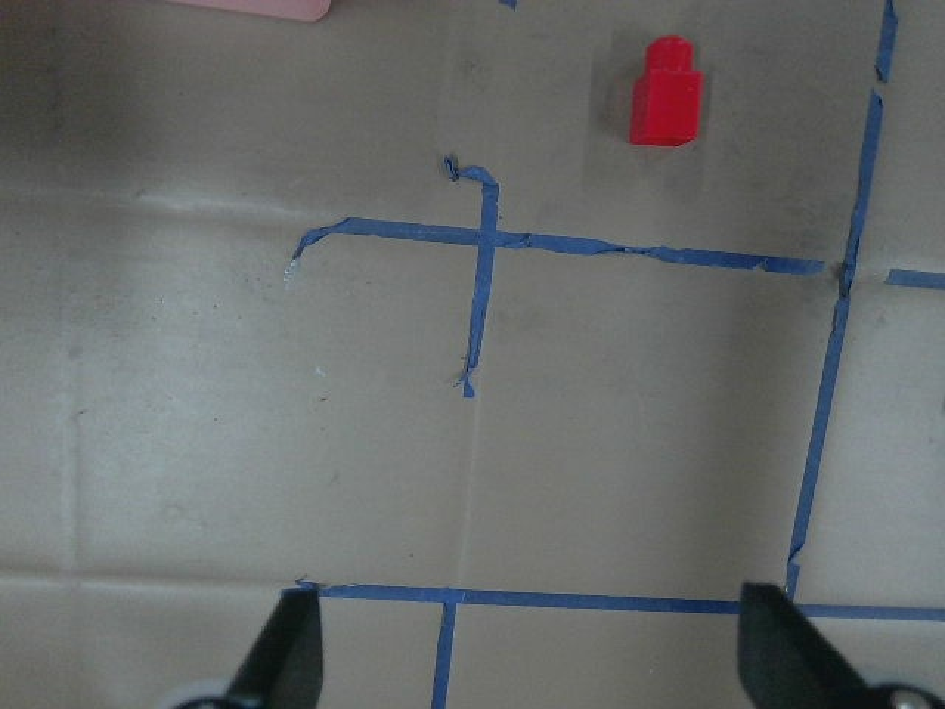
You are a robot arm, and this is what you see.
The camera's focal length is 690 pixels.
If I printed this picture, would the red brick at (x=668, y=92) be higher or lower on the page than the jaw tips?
higher
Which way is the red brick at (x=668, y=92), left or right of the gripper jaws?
right
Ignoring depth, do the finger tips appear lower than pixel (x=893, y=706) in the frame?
no
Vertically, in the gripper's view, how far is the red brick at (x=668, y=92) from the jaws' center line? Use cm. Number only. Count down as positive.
-17.9
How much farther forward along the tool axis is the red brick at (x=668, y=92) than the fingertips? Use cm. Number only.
24.9
